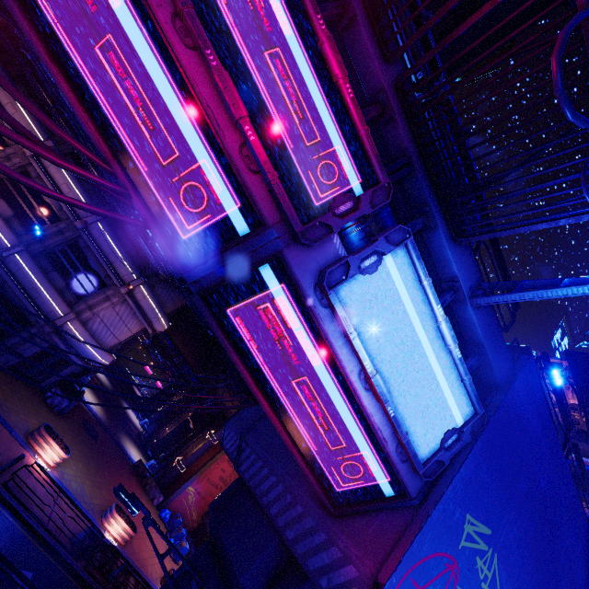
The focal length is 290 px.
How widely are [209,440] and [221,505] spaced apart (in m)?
25.9

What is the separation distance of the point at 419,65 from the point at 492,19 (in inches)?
2354

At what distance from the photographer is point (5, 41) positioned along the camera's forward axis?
643 inches

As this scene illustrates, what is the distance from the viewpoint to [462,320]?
5.89 meters

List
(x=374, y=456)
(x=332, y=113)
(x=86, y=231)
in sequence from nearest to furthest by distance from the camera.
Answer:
(x=332, y=113) < (x=374, y=456) < (x=86, y=231)

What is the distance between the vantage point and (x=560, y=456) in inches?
277

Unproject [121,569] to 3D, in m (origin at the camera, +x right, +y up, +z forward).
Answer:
(-8.18, -12.95, 13.88)

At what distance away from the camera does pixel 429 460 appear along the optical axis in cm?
466

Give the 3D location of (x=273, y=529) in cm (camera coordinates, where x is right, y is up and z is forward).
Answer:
(-48, -543, 680)

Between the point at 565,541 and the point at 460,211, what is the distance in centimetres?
839

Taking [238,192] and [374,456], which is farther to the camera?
[374,456]

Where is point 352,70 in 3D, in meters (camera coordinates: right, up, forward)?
(0.99, 3.78, 4.97)

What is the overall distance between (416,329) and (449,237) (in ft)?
6.63

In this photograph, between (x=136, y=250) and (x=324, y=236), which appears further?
(x=136, y=250)

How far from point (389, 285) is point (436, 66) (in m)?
4.57

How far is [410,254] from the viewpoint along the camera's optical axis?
4293 millimetres

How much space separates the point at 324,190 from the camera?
3.79 m

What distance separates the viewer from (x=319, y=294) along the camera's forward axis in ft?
13.5

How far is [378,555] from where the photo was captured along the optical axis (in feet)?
14.9

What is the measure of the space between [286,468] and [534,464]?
545 cm

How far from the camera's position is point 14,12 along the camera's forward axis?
11.6 feet

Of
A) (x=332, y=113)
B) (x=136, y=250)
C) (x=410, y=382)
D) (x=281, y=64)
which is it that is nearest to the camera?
(x=281, y=64)

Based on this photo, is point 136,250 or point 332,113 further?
point 136,250
